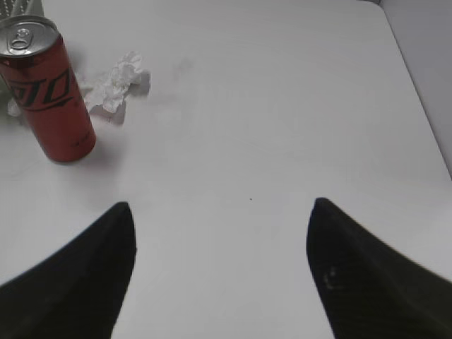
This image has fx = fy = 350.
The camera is 31 centimeters above the table.
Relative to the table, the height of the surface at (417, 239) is 0 centimeters.
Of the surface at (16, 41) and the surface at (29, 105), the surface at (29, 105) is lower.
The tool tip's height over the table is 20 centimeters.
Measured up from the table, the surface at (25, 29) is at 14 centimeters.
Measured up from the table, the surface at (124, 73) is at 3 centimeters.
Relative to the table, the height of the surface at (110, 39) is 0 centimeters.
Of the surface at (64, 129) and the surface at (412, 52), the surface at (412, 52) is lower.
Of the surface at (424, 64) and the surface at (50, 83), the surface at (50, 83) is higher.
